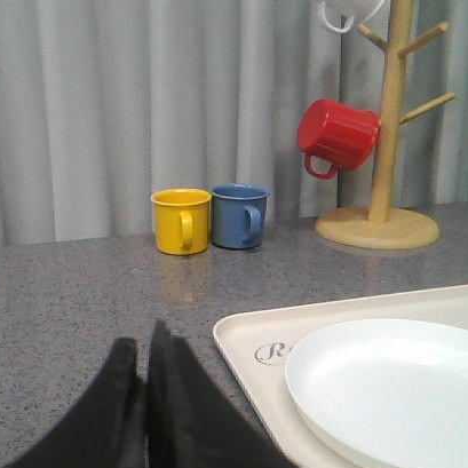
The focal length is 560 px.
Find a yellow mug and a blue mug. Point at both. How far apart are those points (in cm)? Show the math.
Yellow mug: pixel (181, 208), depth ≈ 66.4 cm
Blue mug: pixel (237, 205), depth ≈ 68.0 cm
Difference in the image plane ≈ 6.9 cm
Depth difference = 68.0 - 66.4 = 1.6 cm
Total distance = sqrt(difference in the image plane^2 + depth difference^2) = sqrt(6.9^2 + 1.6^2) = 7.1 cm
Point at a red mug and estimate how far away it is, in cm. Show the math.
Location: (336, 132)
Opposite edges: (297, 131), (370, 151)
Span in pixels = sqrt((370 - 297)^2 + (151 - 131)^2) = 76 px
True span ≈ 9.2 cm
Distance = focal length * true span / span in pixels = 560 * 9.2 / 76 = 67.8 cm
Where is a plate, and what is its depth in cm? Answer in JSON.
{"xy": [412, 399], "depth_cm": 39.3}
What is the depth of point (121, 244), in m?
0.746
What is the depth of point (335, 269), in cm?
63.4
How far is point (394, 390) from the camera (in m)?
0.404
